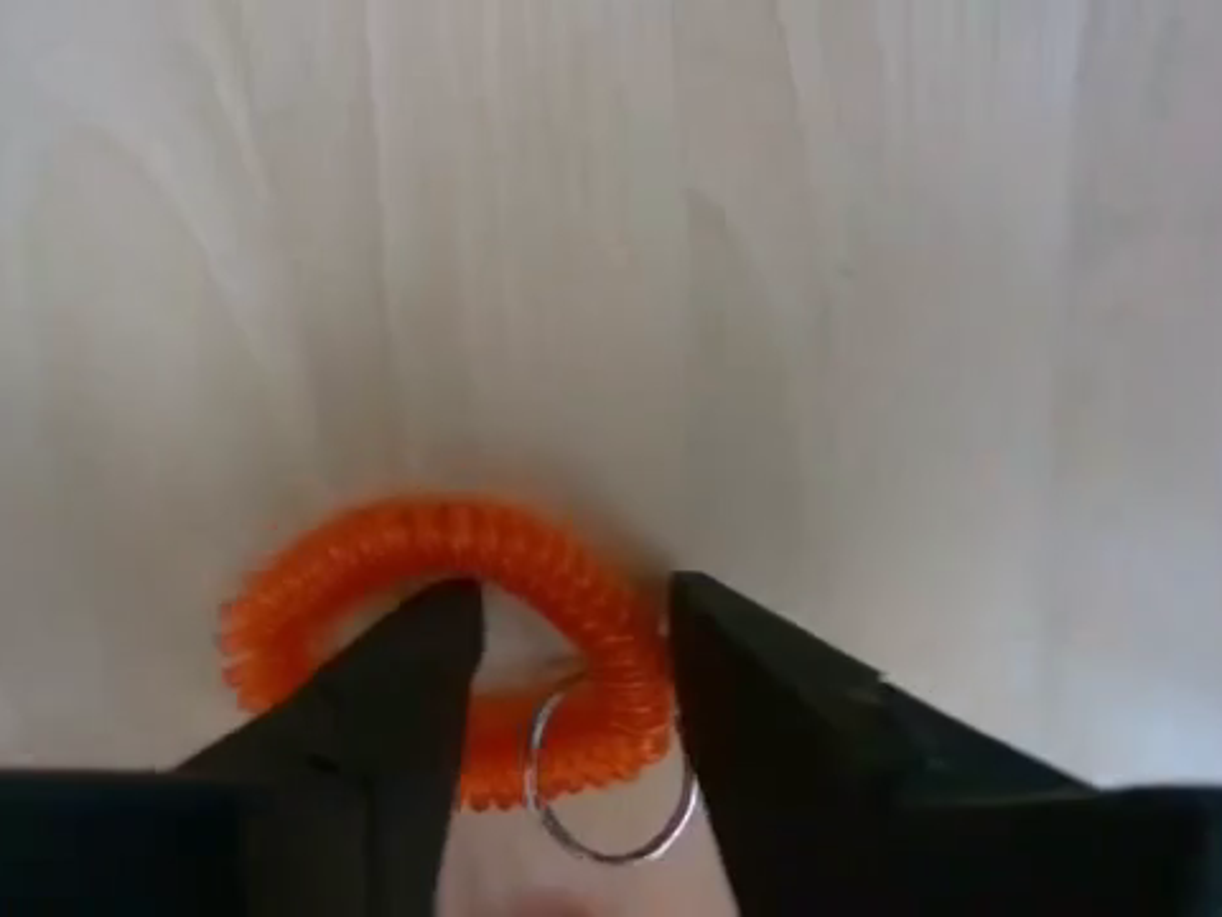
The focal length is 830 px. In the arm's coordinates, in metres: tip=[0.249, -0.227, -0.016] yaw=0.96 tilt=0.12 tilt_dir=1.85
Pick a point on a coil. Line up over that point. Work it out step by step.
Coil: pixel (411, 538)
Where the gripper would land: (564, 610)
Error right in the image ≈ -0.019 m
Error up in the image ≈ 0.016 m
Image right, in the arm's axes = (cos(yaw), sin(yaw)) = (cos(0.96), sin(0.96)) = (0.574, 0.819)
Image up, in the arm's axes = (-sin(yaw), cos(yaw)) = (-0.819, 0.574)
Move = error right · image right + error up · image up = -0.019 · (0.574, 0.819) + 0.016 · (-0.819, 0.574) = (-0.024, -0.006) m
Target = tip + move = (0.249, -0.227) + (-0.024, -0.006) = (0.225, -0.233) m
Length of the move = √((-0.024)² + (-0.006)²) = 0.025 m
Lined up before the move (within 0.02 m)? 0.025 ≥ 0.02, so no
